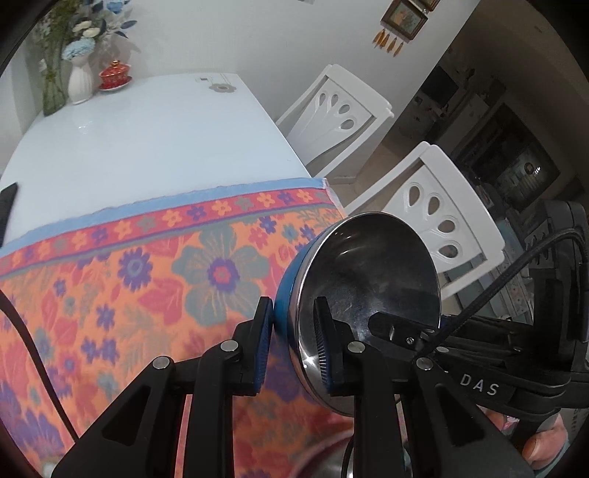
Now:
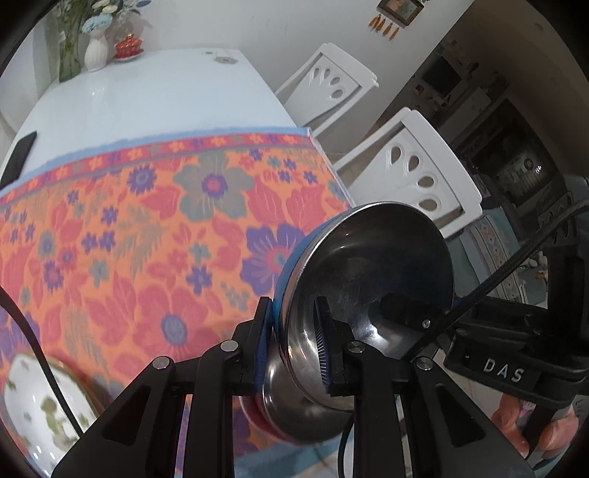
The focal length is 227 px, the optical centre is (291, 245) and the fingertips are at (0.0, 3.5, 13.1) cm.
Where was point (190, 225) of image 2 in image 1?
[202, 331]
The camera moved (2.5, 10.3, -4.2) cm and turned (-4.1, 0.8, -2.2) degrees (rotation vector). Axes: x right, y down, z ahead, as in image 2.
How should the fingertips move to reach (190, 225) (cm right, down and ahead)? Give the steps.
In image 1: (202, 331)
Lens distortion: too large to triangulate
Estimated depth ≈ 27.5 cm
Right of the camera ≈ -13.2 cm
Down from the camera ≈ -2.7 cm
From the fingertips = (right, down, depth) − fingertips = (-13.2, -2.7, 27.5) − (0.0, 3.5, 13.1) = (-13.2, -6.2, 14.4) cm
Would the fingertips close on that exact spot? no
